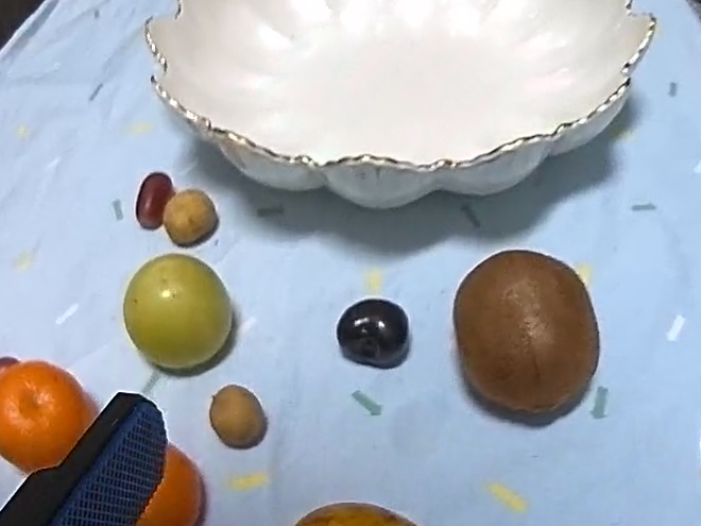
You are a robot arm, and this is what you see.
The distance between the lens and the tangerine at (37, 406) is 211 mm.
The kiwi at (527, 335) has a width of 54 mm.
The depth of the kiwi at (527, 335) is 228 mm.
The kiwi at (527, 335) and the bowl at (409, 51) are 245 mm apart.
The picture puts the bowl at (409, 51) at a depth of 418 mm.
